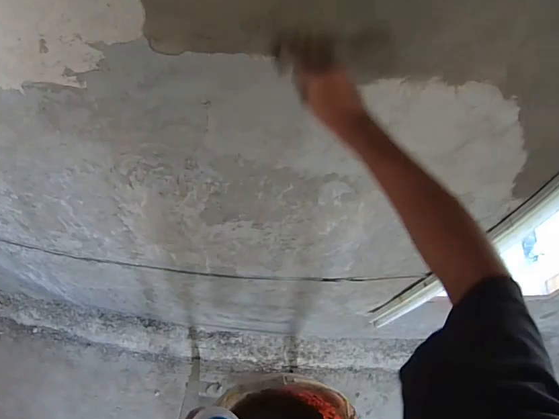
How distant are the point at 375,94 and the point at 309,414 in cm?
58.3

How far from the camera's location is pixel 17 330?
6.631 feet

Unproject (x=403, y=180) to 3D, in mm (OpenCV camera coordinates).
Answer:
(138, -31, 448)

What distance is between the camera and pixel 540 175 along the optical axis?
2.586ft

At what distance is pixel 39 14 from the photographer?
46.9cm

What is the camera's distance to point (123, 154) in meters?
0.785

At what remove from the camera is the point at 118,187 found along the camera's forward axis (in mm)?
898

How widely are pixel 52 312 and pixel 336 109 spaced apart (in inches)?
87.99

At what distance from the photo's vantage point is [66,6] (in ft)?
1.522

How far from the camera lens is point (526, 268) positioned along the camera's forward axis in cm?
177.0

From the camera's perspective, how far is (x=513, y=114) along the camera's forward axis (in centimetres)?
63.4

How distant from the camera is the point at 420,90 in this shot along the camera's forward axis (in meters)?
0.606

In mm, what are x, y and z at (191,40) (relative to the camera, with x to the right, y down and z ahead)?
(-120, -236, 538)

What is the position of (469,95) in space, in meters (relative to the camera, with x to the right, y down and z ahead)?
(0.311, -0.177, 0.602)
